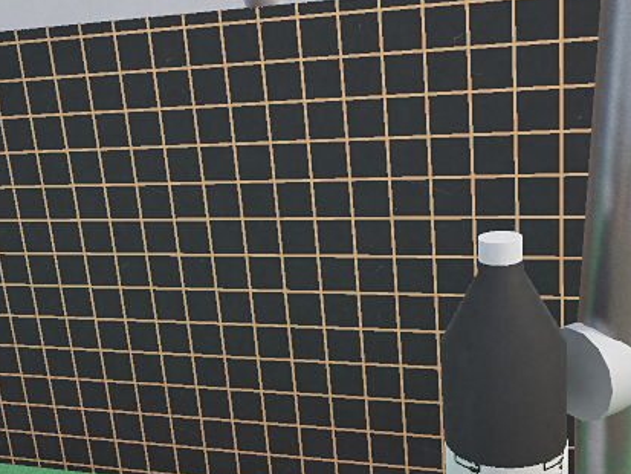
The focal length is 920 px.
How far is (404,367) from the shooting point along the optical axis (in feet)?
3.223

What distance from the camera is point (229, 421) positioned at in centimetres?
106.7

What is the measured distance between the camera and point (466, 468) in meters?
0.667

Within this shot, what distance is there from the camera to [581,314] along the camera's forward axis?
70.9cm

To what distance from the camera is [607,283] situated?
679mm
